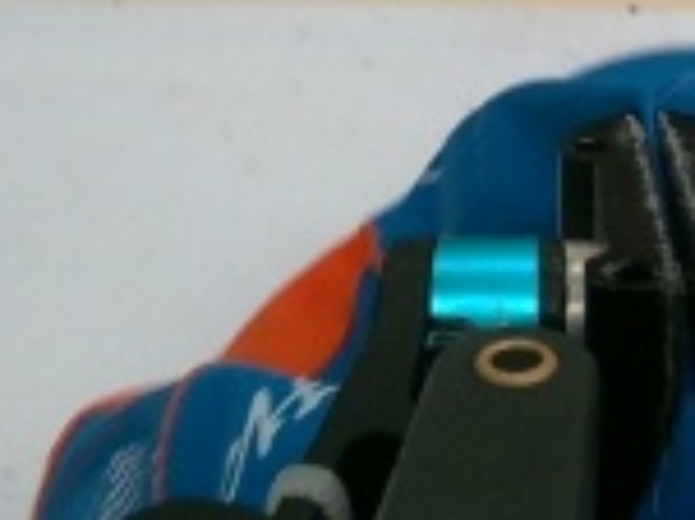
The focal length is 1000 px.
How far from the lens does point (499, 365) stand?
7.2 cm

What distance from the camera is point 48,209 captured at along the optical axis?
0.306 m

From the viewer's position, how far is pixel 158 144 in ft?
1.047

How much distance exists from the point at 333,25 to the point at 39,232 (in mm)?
120

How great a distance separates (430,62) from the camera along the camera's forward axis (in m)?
0.321

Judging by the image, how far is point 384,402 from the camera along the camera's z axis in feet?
0.249

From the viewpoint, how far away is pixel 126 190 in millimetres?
305

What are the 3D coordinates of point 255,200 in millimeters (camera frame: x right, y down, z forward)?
(-24, -17, 289)

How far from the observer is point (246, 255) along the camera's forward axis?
272mm

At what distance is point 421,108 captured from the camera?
30.4 centimetres

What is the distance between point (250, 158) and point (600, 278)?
0.759 feet

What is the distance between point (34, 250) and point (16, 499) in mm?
81

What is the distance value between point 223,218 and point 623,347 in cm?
21.4

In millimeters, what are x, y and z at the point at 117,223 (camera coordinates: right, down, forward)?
(-62, -11, 294)

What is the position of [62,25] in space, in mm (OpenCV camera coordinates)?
(-103, -88, 388)

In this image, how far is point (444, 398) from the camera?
0.068m

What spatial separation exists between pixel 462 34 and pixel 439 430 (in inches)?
11.07
